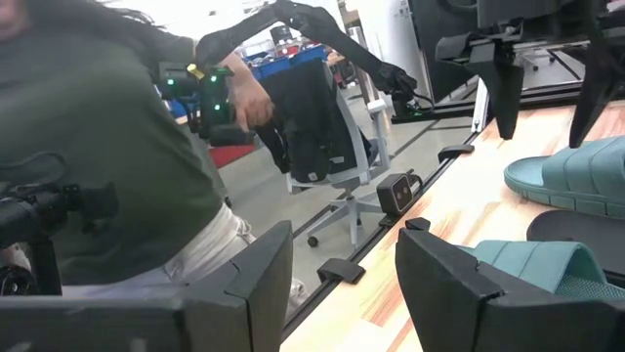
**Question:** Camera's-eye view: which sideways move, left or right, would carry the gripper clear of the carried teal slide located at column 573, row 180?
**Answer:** left

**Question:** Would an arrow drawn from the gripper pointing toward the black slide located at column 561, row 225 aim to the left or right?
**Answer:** right

